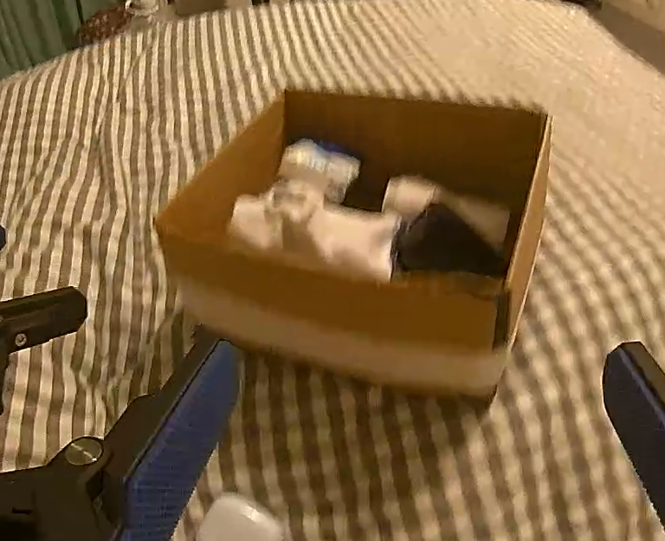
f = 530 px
> Tell me the distance between the spot at x=67, y=259 and the spot at x=168, y=118.
A: 244 mm B: 508 mm
A
> Depth reading at the spot at x=67, y=259?
A: 215 mm B: 113 mm C: 407 mm
C
> Can you estimate how far the spot at x=601, y=86 is from the spot at x=93, y=264?
A: 390 mm B: 942 mm C: 251 mm D: 606 mm
D
> How far does the camera sit from the spot at x=114, y=206?
A: 1704 mm B: 1104 mm C: 464 mm D: 716 mm
C
> Which is nearer to the camera, would you say: the spot at x=601, y=86 or the spot at x=93, y=264?
A: the spot at x=93, y=264 B: the spot at x=601, y=86
A
> i need the depth for the spot at x=86, y=392
A: 362 mm B: 793 mm
A
> What's the range from the camera to the spot at x=190, y=259?
A: 318 mm B: 572 mm
A
> Roughly how far is the spot at x=114, y=206 from the spot at x=190, y=259 in the actual scene?
A: 118 mm B: 72 mm C: 193 mm
C
